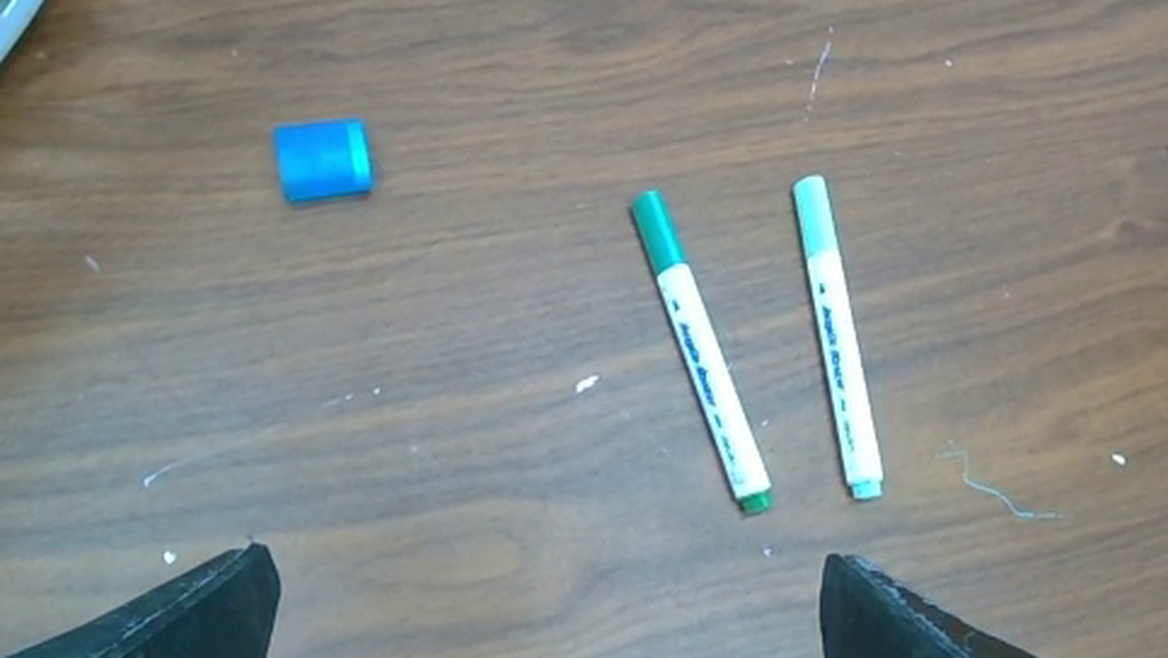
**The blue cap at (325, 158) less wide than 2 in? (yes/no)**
yes

